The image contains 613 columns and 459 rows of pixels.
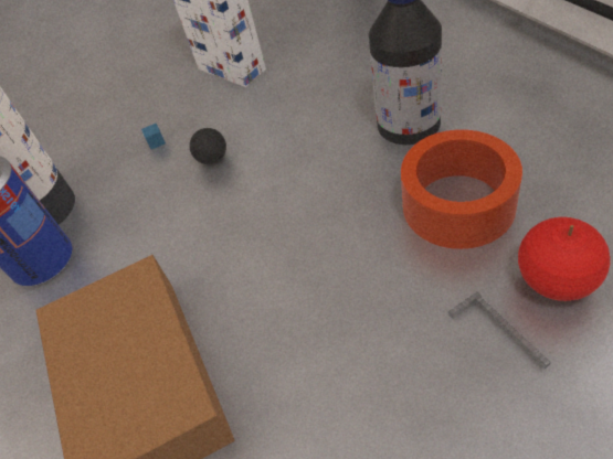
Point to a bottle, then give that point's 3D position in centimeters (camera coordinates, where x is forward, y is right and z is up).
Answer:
(407, 63), at (53.1, 9.2, 15.2)

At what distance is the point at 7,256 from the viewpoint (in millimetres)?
530

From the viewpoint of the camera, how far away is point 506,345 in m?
0.453

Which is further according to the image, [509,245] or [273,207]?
[273,207]

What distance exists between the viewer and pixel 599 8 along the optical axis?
56.7 centimetres

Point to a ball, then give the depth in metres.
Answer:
(208,146), 0.611 metres

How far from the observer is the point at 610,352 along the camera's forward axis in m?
0.436

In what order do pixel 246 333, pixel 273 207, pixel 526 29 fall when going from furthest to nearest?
pixel 526 29 → pixel 273 207 → pixel 246 333

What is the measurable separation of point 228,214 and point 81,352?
20.0cm

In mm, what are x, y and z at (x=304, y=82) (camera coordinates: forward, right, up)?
(707, -3, 179)

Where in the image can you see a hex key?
(501, 323)

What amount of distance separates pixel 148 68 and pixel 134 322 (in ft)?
1.444

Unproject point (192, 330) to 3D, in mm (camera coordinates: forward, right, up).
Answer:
(509, -99, -88)

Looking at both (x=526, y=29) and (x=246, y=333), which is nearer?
(x=246, y=333)

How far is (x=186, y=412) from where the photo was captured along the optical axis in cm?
40.7

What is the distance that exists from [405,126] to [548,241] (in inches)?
8.11

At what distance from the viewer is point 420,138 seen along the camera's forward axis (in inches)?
23.74

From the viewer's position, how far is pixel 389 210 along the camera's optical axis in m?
0.558

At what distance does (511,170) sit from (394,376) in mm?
203

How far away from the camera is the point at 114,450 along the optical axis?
1.304 feet
